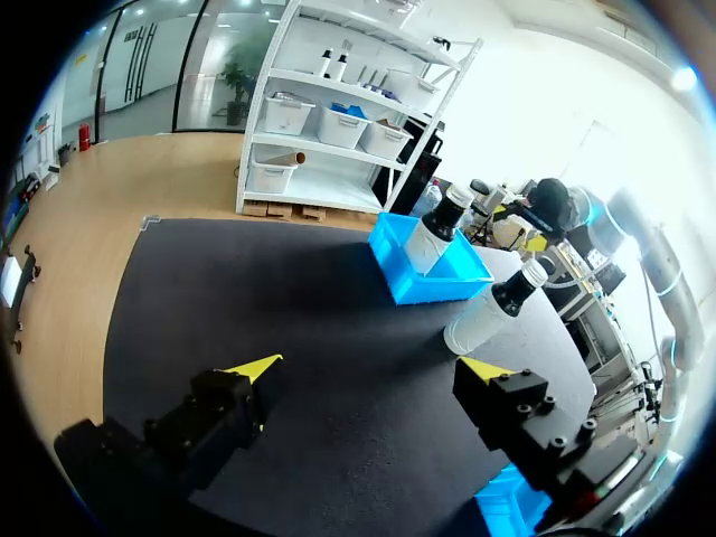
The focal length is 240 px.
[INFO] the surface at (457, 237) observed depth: 53.6 centimetres
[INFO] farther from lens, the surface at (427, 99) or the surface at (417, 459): the surface at (427, 99)
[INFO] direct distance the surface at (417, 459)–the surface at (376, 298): 25.7 centimetres
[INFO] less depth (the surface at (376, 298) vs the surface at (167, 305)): the surface at (167, 305)
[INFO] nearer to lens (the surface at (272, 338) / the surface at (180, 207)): the surface at (272, 338)
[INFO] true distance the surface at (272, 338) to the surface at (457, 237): 45.8 centimetres
